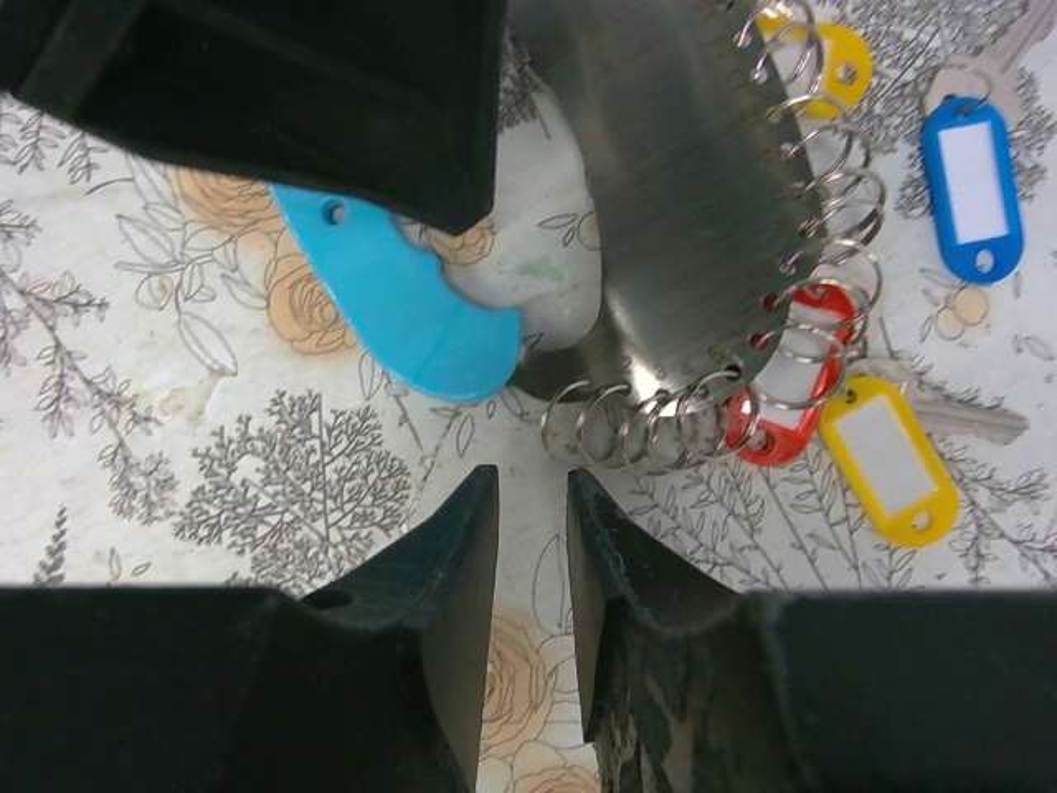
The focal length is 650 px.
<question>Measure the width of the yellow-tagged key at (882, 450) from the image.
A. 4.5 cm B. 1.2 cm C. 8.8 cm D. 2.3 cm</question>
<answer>D. 2.3 cm</answer>
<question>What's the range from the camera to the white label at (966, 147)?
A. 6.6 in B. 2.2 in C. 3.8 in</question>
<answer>A. 6.6 in</answer>
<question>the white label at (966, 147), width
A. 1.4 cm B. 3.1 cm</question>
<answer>A. 1.4 cm</answer>
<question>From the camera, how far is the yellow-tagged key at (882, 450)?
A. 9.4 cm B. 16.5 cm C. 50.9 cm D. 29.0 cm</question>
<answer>B. 16.5 cm</answer>
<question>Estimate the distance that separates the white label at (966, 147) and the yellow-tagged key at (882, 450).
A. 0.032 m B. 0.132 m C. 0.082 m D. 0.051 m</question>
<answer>C. 0.082 m</answer>
